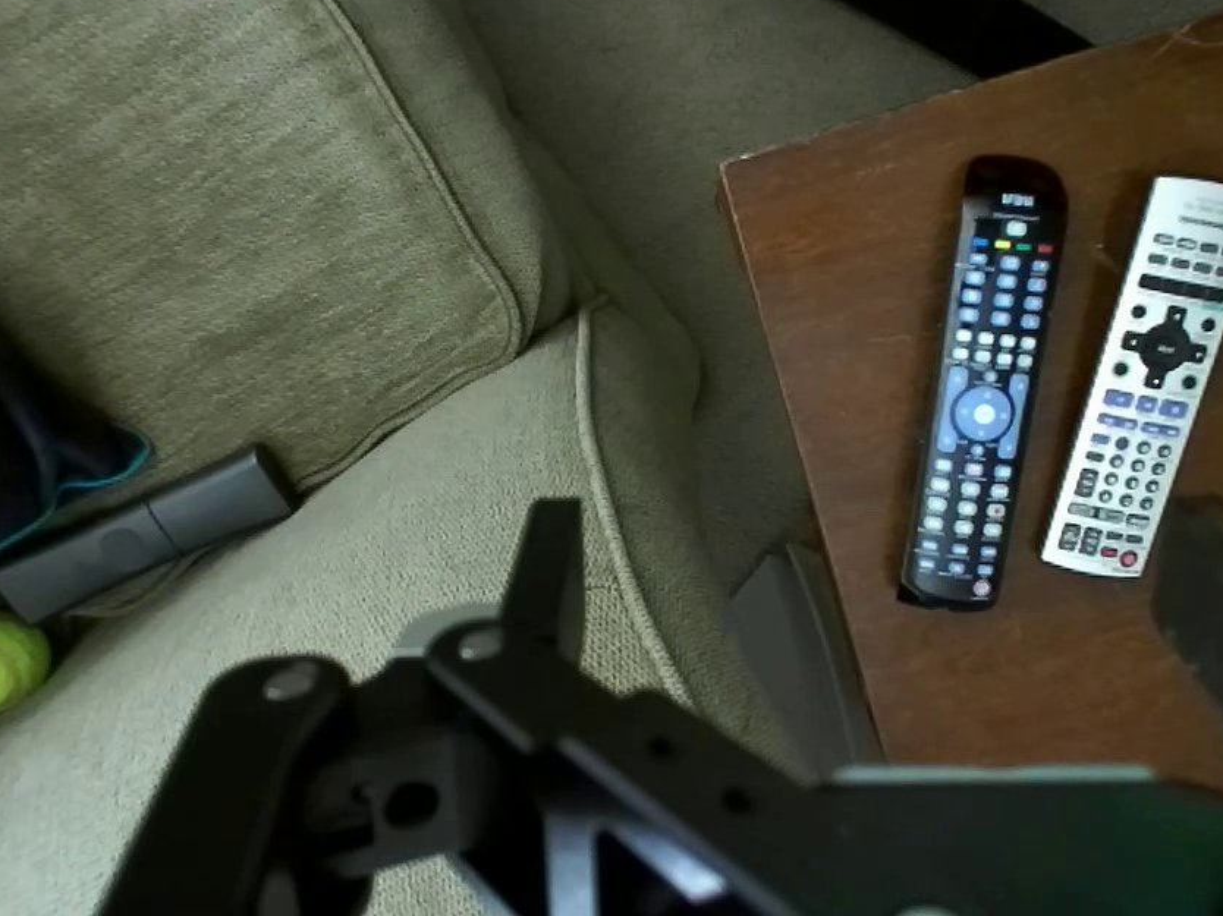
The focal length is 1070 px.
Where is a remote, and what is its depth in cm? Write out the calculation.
Position in the image: (1198, 229)
Edge pixels: (1089, 574), (1213, 183)
Span in the image = sqrt((1213 - 1089)^2 + (574 - 183)^2) = 410 px
Physical span ≈ 19.2 cm
Depth = focal length * physical span / span in the image = 1070 * 19.2 / 410 = 50.1 cm
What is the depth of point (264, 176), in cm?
63.8
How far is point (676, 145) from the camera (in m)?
1.092
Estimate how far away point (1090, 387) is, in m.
0.505
